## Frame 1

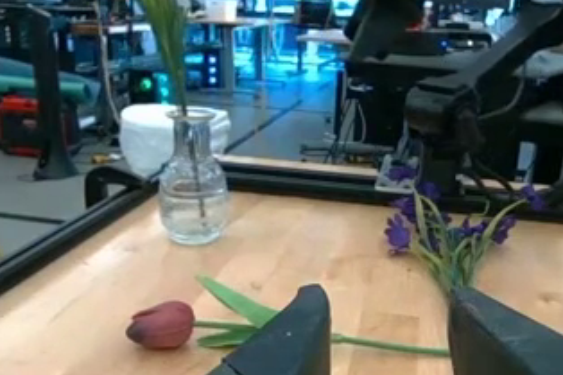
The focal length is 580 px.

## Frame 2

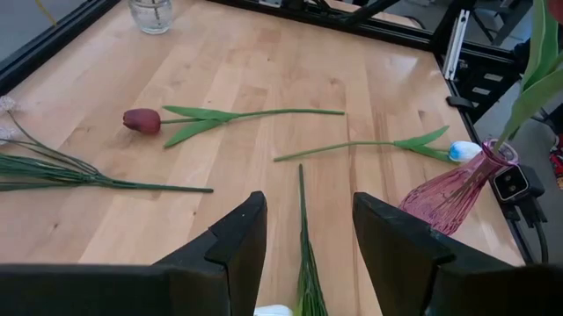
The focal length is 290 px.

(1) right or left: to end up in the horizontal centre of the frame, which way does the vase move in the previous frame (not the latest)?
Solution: right
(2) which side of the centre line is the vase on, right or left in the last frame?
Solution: right
